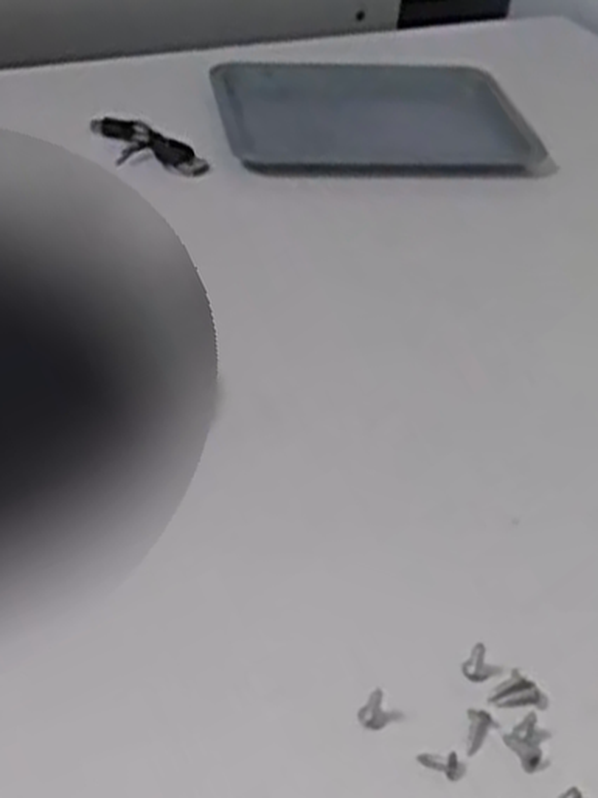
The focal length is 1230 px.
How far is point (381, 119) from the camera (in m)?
0.673
